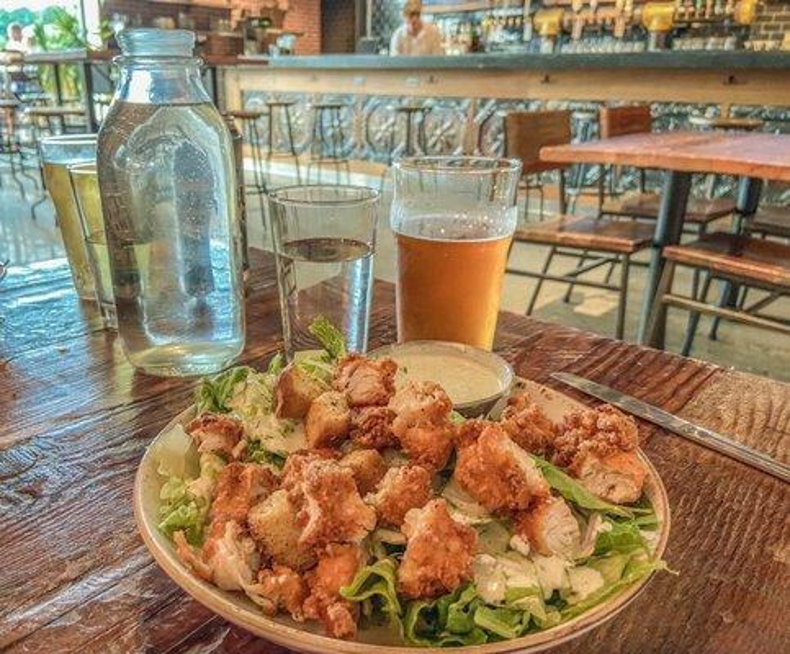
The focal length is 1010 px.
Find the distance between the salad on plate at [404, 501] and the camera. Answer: That's 478 millimeters.
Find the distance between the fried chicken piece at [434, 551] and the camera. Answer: That's 458 millimeters.
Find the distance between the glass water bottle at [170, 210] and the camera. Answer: That's 709 millimeters.
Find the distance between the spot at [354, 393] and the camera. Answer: That's 543 millimeters.
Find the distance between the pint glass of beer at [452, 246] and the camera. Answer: That's 696 millimeters.
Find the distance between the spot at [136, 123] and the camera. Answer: That's 680 millimeters.
